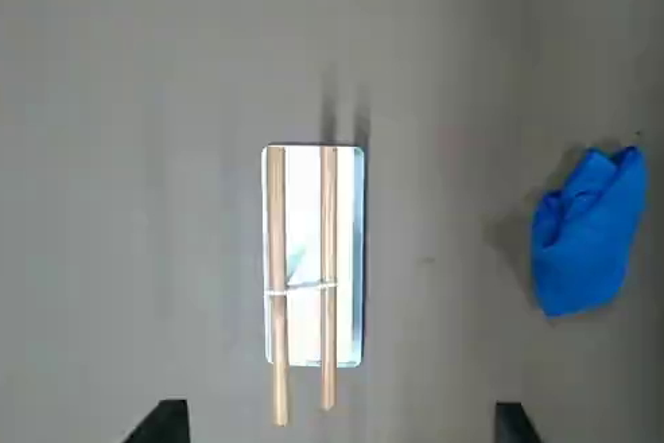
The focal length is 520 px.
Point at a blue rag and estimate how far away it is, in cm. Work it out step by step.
Pixel: (583, 225)
Opposite edges: (559, 316), (604, 155)
Size in the image = √((604 - 559)² + (316 - 155)²) = 167 px
True size ≈ 17.4 cm
Depth = focal length · true size / size in the image = 520 · 17.4 / 167 = 54.2 cm
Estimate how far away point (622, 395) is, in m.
0.589
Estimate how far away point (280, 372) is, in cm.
53.4
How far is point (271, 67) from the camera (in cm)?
53.6
